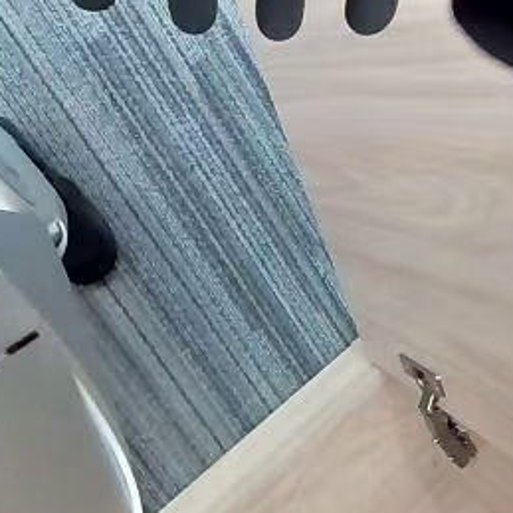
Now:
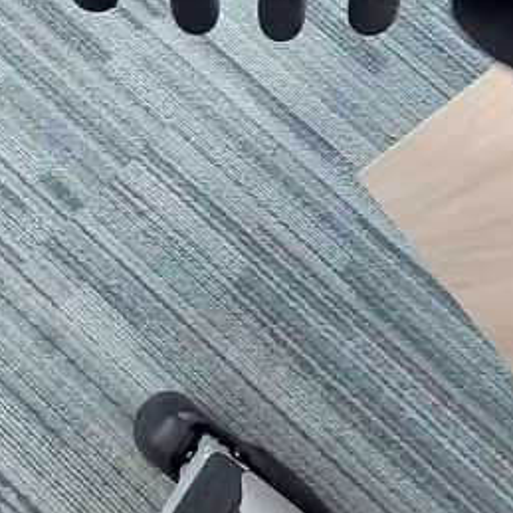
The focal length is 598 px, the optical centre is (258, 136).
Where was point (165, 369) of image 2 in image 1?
[2, 97]
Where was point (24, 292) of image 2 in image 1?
out of view
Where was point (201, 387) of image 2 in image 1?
[32, 121]
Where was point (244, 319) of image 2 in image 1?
[89, 78]
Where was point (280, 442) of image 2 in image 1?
[92, 184]
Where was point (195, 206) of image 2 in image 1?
out of view
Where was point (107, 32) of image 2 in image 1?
out of view
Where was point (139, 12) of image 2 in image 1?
out of view
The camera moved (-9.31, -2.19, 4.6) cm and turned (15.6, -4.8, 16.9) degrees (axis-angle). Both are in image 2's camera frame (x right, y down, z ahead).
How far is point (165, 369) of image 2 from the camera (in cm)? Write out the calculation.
Match in image 1: (2, 97)
Lens distortion: small
Without the rotation = (2, 97) rotated by (-15.6, 4.8, -16.9) degrees = (75, 328)
Disparity in x = 75 - 165 = -90 px
Pixels from centre = 75 - 258 = -183 px
Depth = (focal length · move right - pixels from centre · move ahead) / disparity = (598 · (-9.31) - (-183) · 4.6) / (-90) = (-5567.38 - (-841.8)) / (-90) = -4725.58 / (-90) = 52.5 cm
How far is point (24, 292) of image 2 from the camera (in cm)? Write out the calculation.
Match in image 1: out of view, so can't triangulate
Depth by eye ≈ 52.7 cm
